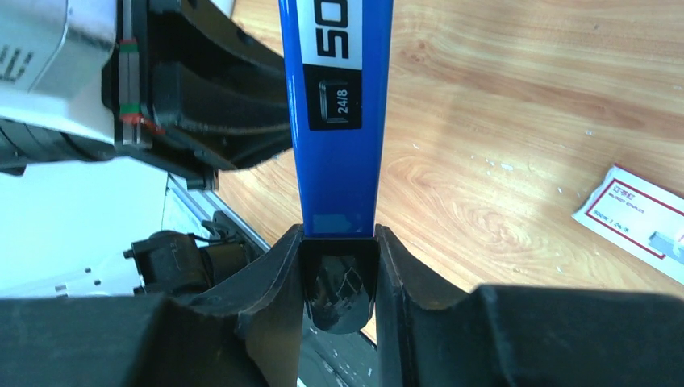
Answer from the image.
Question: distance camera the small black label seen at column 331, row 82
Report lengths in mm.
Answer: 89 mm

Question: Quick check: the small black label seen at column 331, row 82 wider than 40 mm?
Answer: nope

